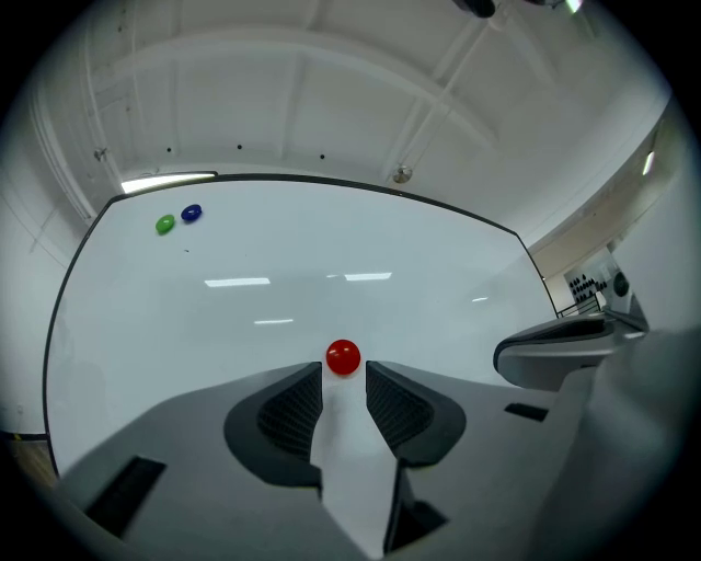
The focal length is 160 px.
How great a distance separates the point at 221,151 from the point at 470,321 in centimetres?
277.4

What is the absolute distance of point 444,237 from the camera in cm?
26.6

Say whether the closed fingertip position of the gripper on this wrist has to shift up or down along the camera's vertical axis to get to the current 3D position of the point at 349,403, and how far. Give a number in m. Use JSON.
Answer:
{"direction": "down", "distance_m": 0.049}

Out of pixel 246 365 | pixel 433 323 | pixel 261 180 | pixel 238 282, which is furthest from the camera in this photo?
pixel 261 180

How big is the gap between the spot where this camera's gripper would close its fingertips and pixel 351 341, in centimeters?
3.3

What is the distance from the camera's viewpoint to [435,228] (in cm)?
27.1

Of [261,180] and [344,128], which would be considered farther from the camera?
[344,128]

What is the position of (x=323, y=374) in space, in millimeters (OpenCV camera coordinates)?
(-22, 78, 125)

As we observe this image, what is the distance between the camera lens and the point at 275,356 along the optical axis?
0.123 metres

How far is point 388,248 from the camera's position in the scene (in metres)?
0.213

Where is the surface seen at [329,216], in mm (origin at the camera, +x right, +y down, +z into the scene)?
(-29, -87, 215)

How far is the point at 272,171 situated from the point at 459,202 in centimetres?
283.8

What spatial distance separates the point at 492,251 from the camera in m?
0.306

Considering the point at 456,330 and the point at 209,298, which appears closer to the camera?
the point at 209,298

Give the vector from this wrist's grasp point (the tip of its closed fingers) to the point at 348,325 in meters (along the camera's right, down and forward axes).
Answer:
(-0.009, -0.010, 0.041)

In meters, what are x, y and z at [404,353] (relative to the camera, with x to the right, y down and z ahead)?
(0.054, 0.072, 0.151)

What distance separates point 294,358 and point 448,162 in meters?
2.712

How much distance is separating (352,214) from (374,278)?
107 millimetres

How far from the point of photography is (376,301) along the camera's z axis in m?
0.170

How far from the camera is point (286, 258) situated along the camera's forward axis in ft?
0.554

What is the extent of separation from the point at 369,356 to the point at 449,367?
96mm

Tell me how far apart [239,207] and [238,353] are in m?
0.183

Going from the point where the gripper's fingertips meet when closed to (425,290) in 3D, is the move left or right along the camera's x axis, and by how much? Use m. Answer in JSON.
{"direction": "right", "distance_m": 0.085}

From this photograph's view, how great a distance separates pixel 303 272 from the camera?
16.6 centimetres

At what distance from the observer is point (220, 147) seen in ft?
4.720

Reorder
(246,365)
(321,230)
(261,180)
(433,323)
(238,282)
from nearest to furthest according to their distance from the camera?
(246,365) < (238,282) < (433,323) < (321,230) < (261,180)

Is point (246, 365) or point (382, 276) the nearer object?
point (246, 365)
